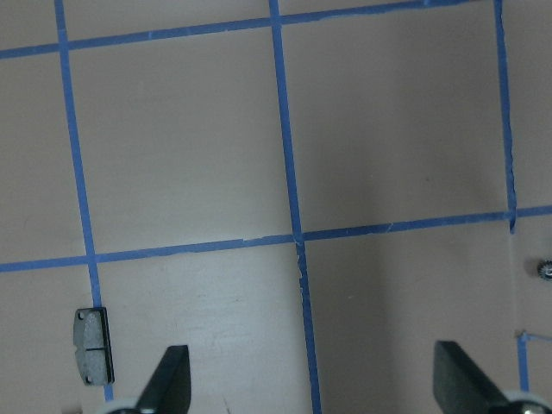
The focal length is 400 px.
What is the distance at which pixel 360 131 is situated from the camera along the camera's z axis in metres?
0.447

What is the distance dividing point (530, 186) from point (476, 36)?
177 millimetres

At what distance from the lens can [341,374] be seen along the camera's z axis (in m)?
0.463

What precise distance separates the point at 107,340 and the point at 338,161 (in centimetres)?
33.5

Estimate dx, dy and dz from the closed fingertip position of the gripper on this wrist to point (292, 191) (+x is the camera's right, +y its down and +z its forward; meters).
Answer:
(0.004, -0.077, 0.292)

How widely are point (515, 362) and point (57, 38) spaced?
63.7cm

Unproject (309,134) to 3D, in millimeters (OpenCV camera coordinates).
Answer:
(35, -83, 448)

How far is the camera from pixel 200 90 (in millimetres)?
447

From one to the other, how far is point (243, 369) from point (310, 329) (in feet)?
0.297

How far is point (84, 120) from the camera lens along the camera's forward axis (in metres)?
0.451

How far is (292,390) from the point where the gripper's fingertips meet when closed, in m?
0.342

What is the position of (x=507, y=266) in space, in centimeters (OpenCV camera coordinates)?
(26.0, 6.6, 45.3)

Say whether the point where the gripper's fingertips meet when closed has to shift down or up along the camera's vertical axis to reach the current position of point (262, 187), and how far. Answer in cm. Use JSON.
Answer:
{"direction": "up", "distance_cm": 8.1}

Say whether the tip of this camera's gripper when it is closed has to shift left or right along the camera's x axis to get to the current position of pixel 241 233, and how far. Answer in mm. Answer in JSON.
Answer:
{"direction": "left", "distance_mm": 54}

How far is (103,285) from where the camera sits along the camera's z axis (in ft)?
1.515

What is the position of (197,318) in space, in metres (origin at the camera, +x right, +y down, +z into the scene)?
(-0.094, 0.127, 0.462)

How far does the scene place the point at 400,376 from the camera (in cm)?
46.2

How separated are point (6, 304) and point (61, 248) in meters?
0.095

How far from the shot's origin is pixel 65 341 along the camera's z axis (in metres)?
0.466

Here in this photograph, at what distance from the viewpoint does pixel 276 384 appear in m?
0.465

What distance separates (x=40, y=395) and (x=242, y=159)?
14.44 inches

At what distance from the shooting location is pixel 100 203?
0.456 meters
